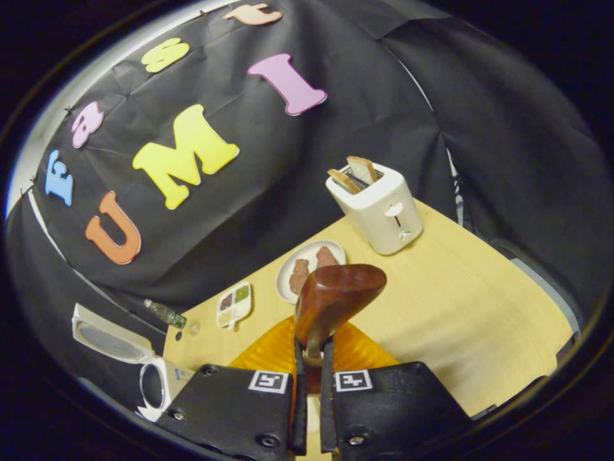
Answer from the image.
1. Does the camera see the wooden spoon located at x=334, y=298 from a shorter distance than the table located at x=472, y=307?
yes
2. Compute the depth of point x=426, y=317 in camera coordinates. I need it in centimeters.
26.5 cm
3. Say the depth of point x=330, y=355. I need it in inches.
3.3 in
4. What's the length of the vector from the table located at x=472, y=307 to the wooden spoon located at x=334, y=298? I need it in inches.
12.4 in
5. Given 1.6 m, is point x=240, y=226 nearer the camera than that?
yes
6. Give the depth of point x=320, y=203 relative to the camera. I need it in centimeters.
74.3 cm
